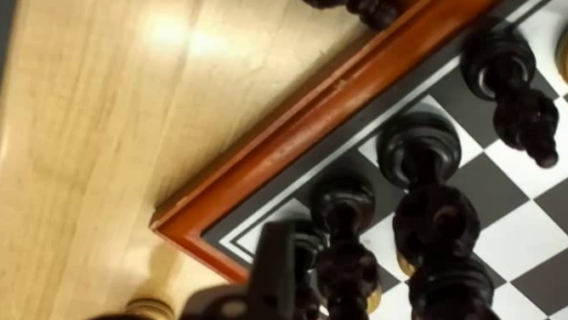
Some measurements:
**Question:** Along the viewing direction, how far away is the surface at (139, 122)?
(1) 297 mm (2) 637 mm (3) 139 mm
**Answer:** (1)

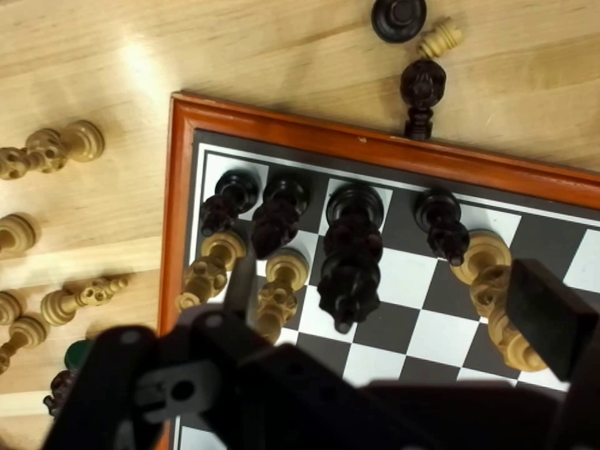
**Question:** Along the viewing direction, how far away is the surface at (103, 278)?
(1) 185 mm (2) 718 mm (3) 364 mm (4) 1416 mm
**Answer:** (3)

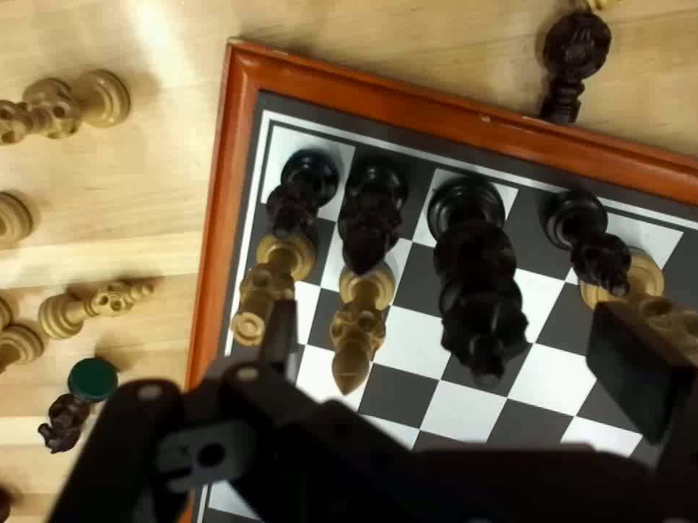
**Question:** Along the viewing direction, how far away is the surface at (495, 277)?
(1) 337 mm (2) 180 mm
**Answer:** (2)

